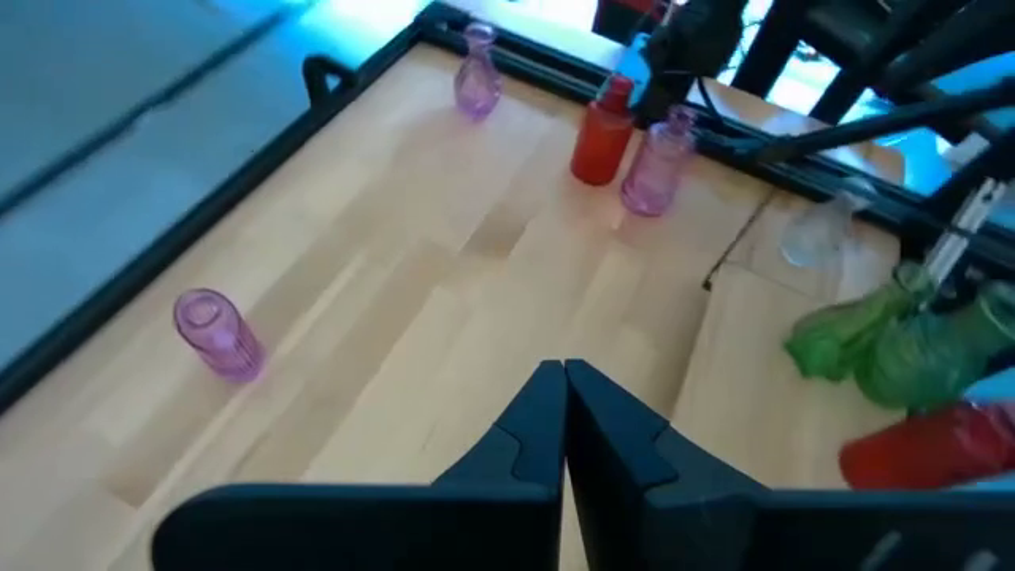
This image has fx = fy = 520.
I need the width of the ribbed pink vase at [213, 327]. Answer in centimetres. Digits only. 4.2
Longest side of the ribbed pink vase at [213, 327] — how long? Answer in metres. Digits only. 0.091
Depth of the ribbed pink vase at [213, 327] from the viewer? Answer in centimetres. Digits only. 40.1
